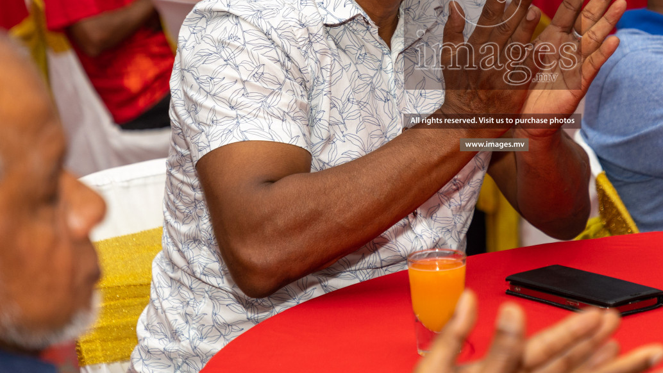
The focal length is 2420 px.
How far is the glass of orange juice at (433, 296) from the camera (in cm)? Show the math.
Edges: (412, 253), (423, 354)
Actual span ≈ 10.0 cm
Span in the image = √((423 − 412)² + (354 − 253)²) = 102 px
Distance from the camera = focal length × actual span ÷ span in the image = 2420 × 10.0 ÷ 102 = 237.3 cm
